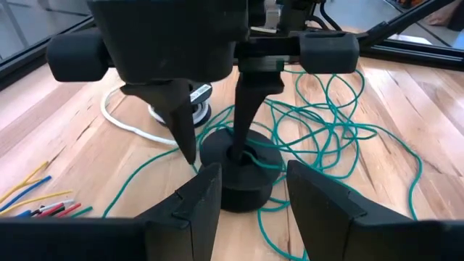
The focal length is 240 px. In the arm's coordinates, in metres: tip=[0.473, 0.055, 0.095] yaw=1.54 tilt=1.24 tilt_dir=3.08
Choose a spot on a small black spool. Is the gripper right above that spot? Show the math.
Small black spool: pixel (249, 180)
Going straight down, the gripper lands at: (235, 259)
Gap right in the image ≈ 0.007 m
Gap up in the image ≈ 0.042 m
Image right, in the arm's axes = (cos(yaw), sin(yaw)) = (cos(1.54), sin(1.54)) = (0.031, 1.000)
Image up, in the arm's axes = (-sin(yaw), cos(yaw)) = (-1.000, 0.031)
Move = gap right * image right + gap up * image up = 0.007 * (0.031, 1.000) + 0.042 * (-1.000, 0.031) = (-0.042, 0.008) m
Goal = tip + move = (0.473, 0.055) + (-0.042, 0.008) = (0.431, 0.063) m
Distance to move = sqrt((-0.042)^2 + 0.008^2) = 0.043 m
Lined up (within 0.02 m)? 0.043 >= 0.02, so no
